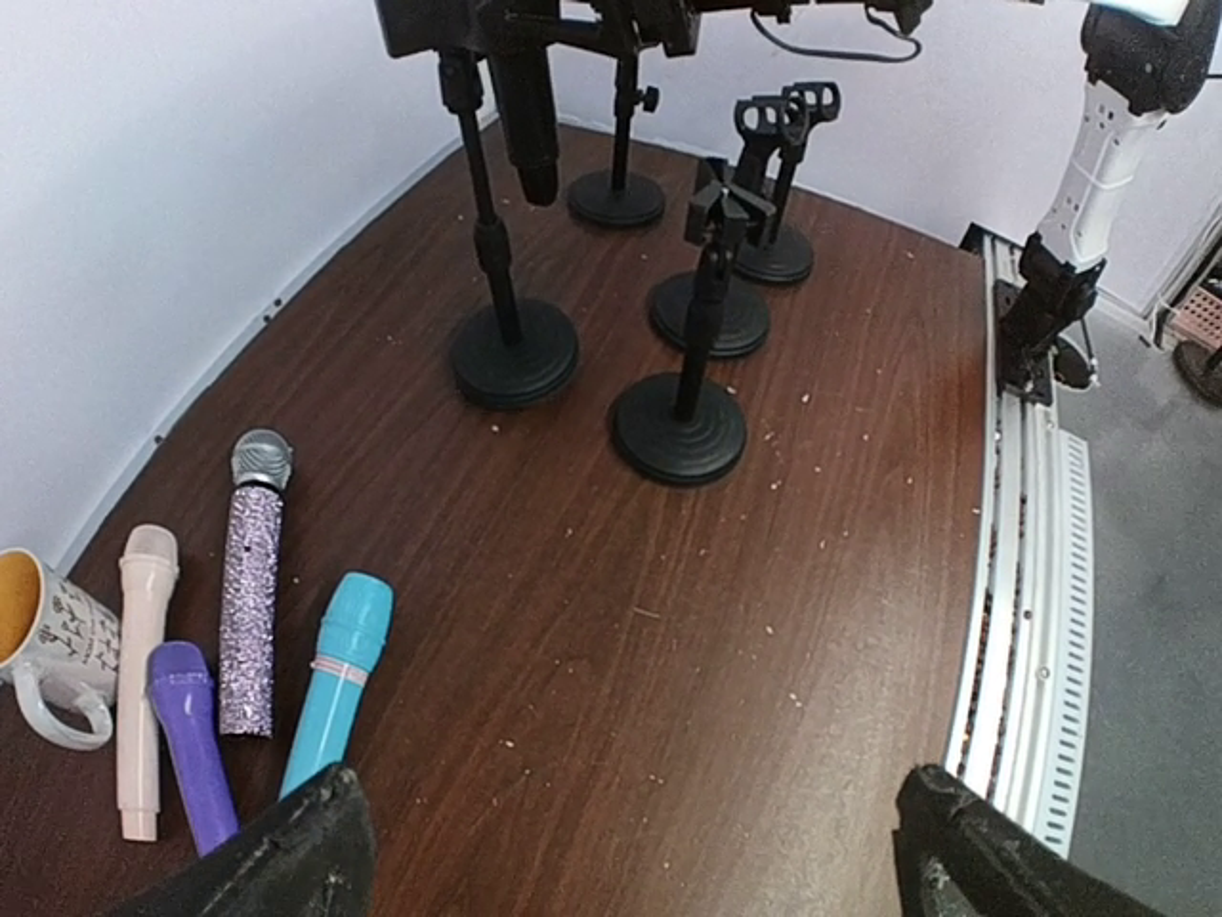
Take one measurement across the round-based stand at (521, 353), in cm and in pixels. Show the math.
Physical size ≈ 10.9 cm
Edge pixels: (454, 367), (577, 343)
Size in the image = sqrt((577 - 454)^2 + (367 - 343)^2) = 125 px
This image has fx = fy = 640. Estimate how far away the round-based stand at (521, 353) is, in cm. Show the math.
Distance = focal length * physical size / size in the image = 640 * 10.9 / 125 = 55.8 cm
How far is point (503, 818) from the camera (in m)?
0.359
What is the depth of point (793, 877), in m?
0.347
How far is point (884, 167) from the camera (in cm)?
75.5
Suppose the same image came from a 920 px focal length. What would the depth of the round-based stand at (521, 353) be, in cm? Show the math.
Distance = focal length * physical size / size in the image = 920 * 10.9 / 125 = 80.2 cm
